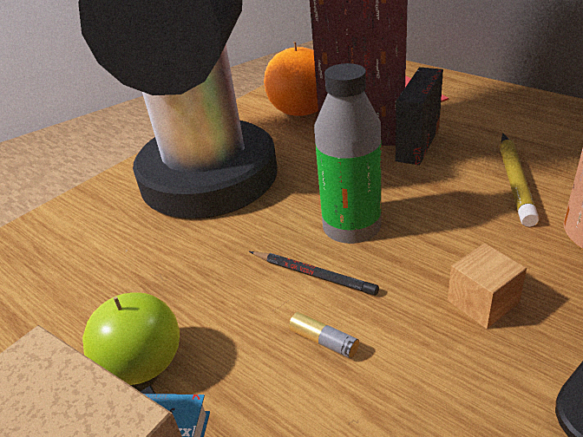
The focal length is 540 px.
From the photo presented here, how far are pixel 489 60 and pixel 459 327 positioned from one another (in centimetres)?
43.0

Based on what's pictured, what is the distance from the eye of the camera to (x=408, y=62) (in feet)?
2.474

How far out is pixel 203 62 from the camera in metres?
0.428

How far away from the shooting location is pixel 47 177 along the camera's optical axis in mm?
2231

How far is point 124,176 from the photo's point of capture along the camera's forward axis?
23.11 inches

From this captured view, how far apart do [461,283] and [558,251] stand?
11.1 centimetres

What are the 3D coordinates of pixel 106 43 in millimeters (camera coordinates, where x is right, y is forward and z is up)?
(-141, 425, 133)

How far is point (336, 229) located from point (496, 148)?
219 millimetres

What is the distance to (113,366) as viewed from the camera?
342 millimetres

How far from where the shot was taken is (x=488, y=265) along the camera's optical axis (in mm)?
374

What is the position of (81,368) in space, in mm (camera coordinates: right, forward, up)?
(-82, 219, -59)

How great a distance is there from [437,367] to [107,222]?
13.08 inches

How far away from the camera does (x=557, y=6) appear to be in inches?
23.30

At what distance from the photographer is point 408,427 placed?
324 millimetres

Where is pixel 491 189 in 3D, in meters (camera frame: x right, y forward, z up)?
(0.189, 0.503, 0.027)

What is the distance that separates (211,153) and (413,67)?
36.9cm

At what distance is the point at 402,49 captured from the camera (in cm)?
51.5

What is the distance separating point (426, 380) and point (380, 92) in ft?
1.003
